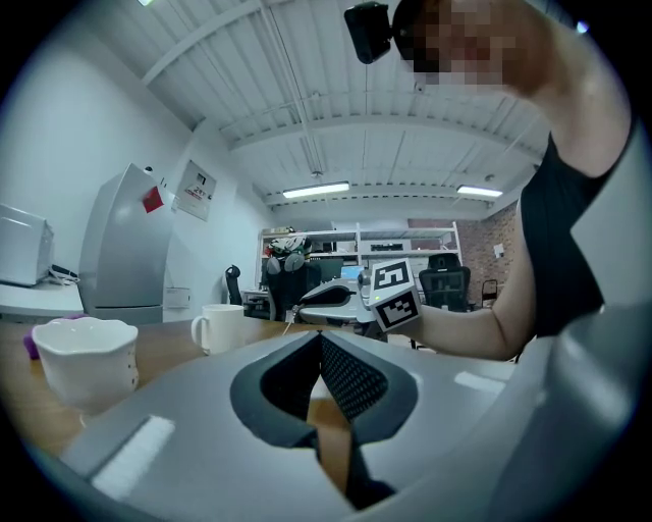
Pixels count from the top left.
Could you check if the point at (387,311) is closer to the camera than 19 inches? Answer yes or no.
yes
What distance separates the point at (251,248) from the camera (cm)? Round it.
257 centimeters
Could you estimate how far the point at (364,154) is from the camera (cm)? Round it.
208 centimeters
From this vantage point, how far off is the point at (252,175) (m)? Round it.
2.44 meters
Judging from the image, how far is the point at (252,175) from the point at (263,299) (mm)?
2167 millimeters
